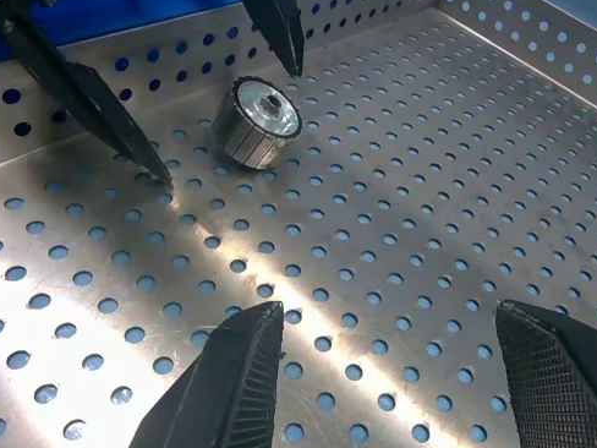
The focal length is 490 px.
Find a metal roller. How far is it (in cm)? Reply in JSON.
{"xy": [257, 121], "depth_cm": 22.4}
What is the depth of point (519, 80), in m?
0.377
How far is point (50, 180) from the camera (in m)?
0.205
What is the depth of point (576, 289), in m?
0.246
